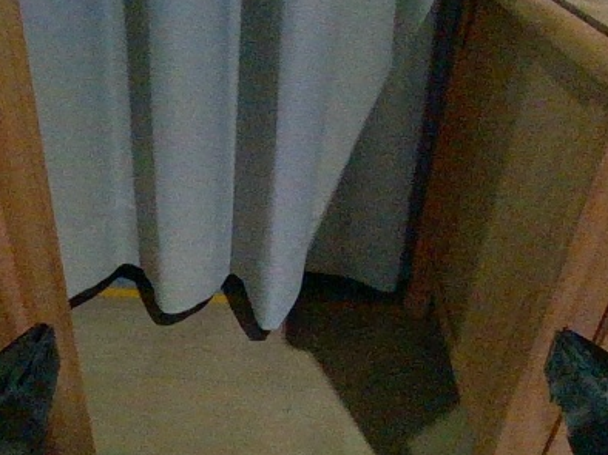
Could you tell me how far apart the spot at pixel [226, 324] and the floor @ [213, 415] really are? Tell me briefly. About 16 centimetres apart.
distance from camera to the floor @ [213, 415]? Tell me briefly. Approximately 73 centimetres.
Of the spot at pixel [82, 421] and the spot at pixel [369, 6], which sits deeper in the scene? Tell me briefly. The spot at pixel [369, 6], I'd say.
